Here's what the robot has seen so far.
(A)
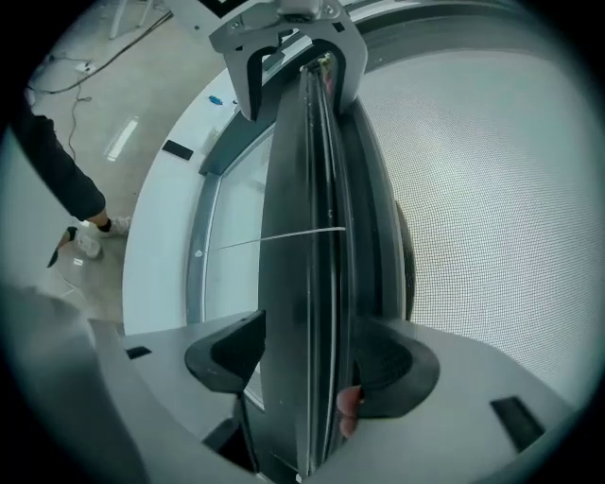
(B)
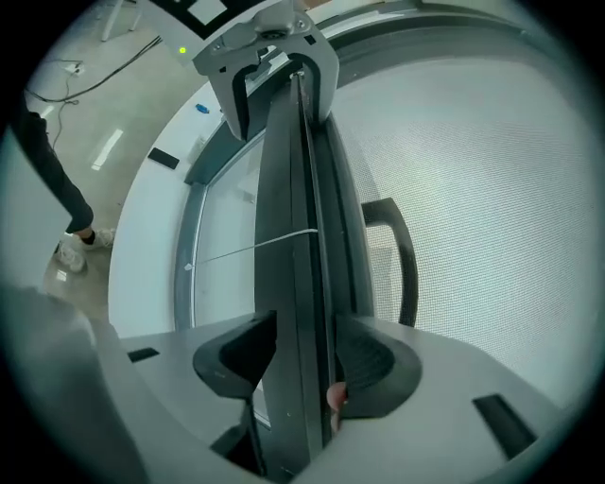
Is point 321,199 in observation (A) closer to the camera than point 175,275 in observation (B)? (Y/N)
Y
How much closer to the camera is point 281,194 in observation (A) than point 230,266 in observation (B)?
282 millimeters
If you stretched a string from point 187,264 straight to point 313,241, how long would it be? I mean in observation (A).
722 millimeters
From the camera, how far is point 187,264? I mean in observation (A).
556 millimeters
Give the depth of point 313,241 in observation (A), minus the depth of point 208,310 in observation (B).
-346 millimeters
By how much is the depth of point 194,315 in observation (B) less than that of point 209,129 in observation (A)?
128 millimeters
